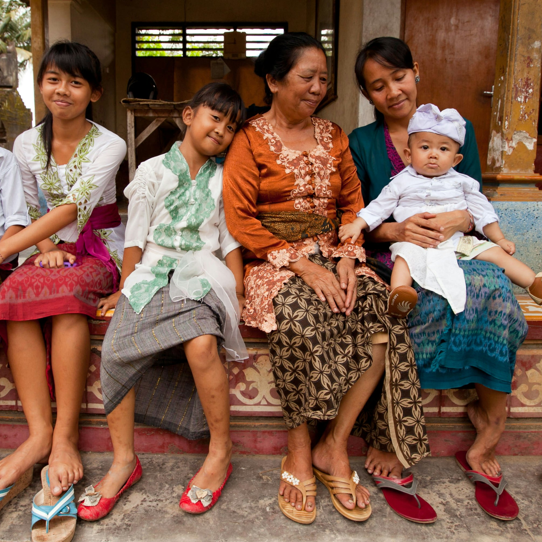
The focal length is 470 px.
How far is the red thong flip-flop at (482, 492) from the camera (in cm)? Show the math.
Edges: (464, 451), (499, 519)
Actual size: about 28.0 cm
Apparent size = sqrt((499 - 464)^2 + (519 - 451)^2) = 76 px
Depth = focal length * actual size / apparent size = 470 * 28.0 / 76 = 173.2 cm
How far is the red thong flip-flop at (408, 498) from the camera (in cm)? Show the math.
Edges: (372, 475), (435, 520)
Actual size: about 27.7 cm
Apparent size = sqrt((435 - 372)^2 + (520 - 475)^2) = 77 px
Depth = focal length * actual size / apparent size = 470 * 27.7 / 77 = 169.1 cm
